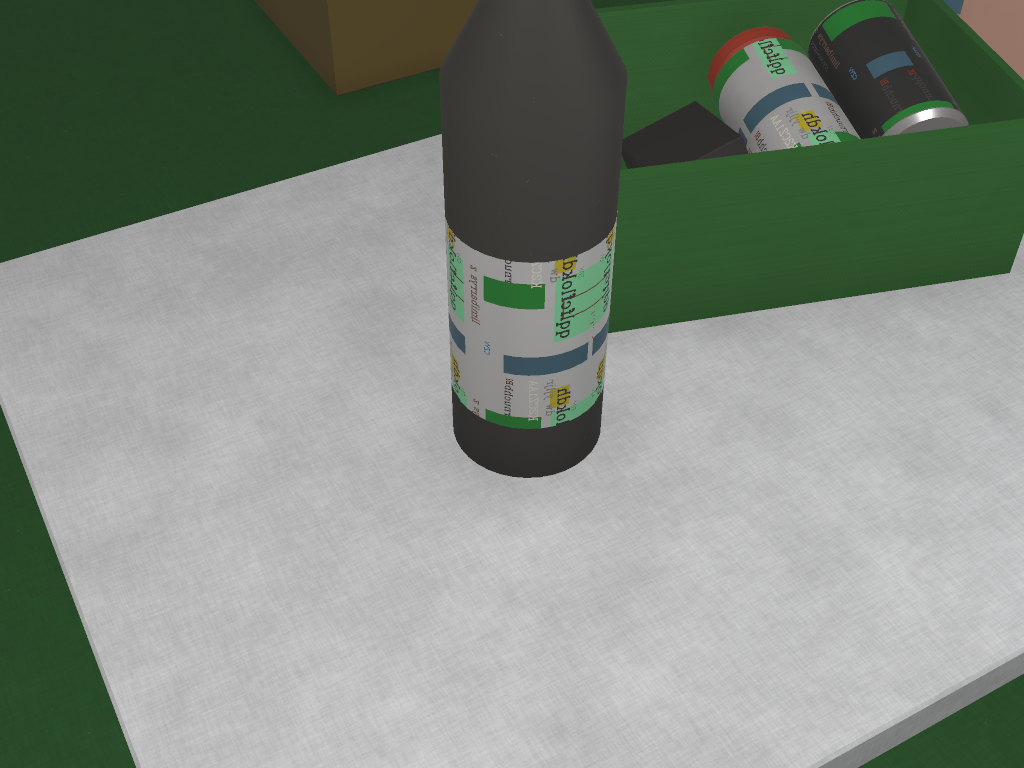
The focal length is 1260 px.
Prompt: Of the spot at (78,206) and the spot at (629,49), which one is farther from the camera?
Response: the spot at (78,206)

Prompt: Tell me the distance from the camera to the can @ (880,72). Roughly is fine.
Response: 32 inches

Prompt: Estimate how far from the lens the spot at (777,29) is. Roughly is fine.
Response: 34 inches

Prompt: depth of the spot at (436,702)
Roughly is fine.
Response: 24 inches

Prompt: How far off is the spot at (1006,1) from whoever took this picture? Roughly is fine.
Response: 36 inches

